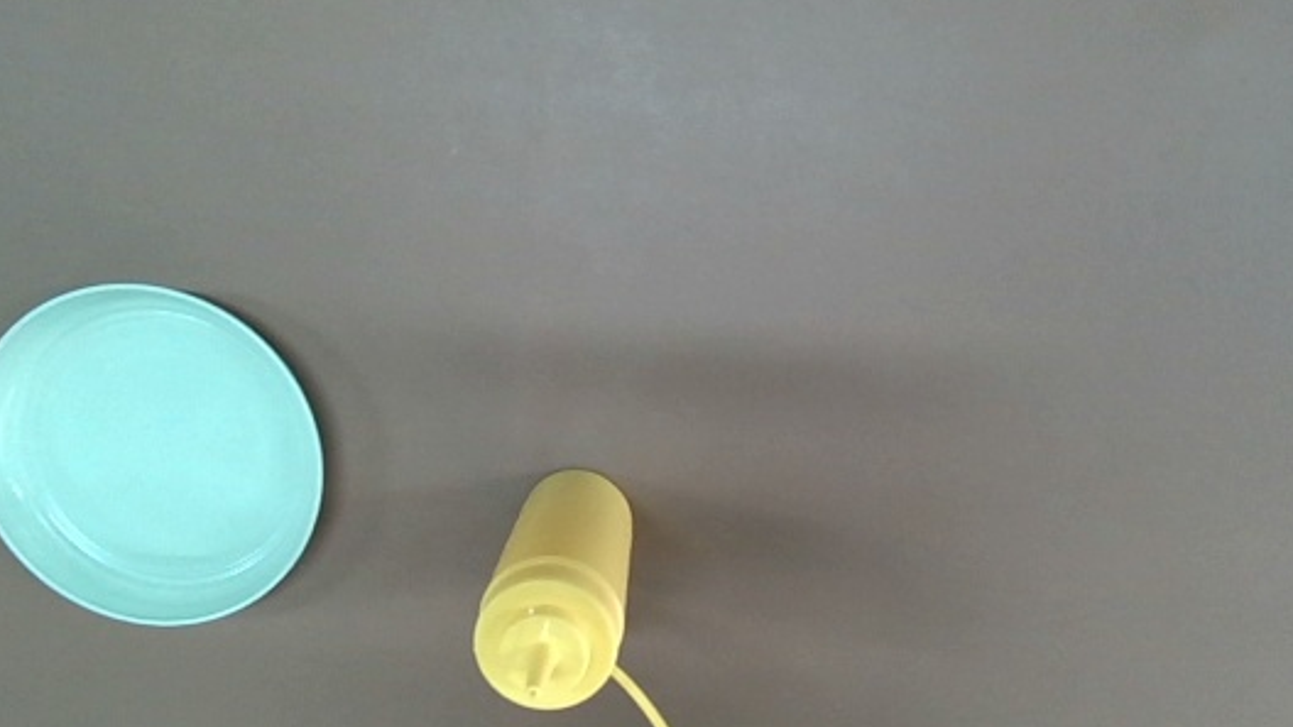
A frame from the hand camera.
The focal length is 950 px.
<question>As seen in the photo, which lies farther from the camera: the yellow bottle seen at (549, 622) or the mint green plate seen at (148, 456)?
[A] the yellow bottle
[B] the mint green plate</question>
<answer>B</answer>
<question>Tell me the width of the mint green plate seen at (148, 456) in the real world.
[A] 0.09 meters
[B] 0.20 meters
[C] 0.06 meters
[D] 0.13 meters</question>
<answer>B</answer>
